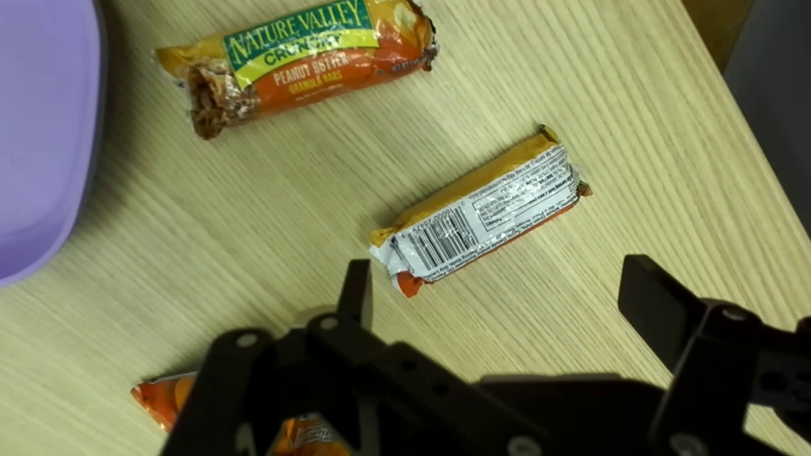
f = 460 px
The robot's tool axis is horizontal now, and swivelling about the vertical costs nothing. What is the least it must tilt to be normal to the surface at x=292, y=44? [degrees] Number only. 81
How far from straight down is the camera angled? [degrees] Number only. 19
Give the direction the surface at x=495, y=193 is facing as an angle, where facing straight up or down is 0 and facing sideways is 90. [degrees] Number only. 16
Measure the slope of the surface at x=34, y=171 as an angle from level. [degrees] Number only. 1
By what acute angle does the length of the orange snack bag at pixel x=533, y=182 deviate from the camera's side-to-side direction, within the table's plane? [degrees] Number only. 30
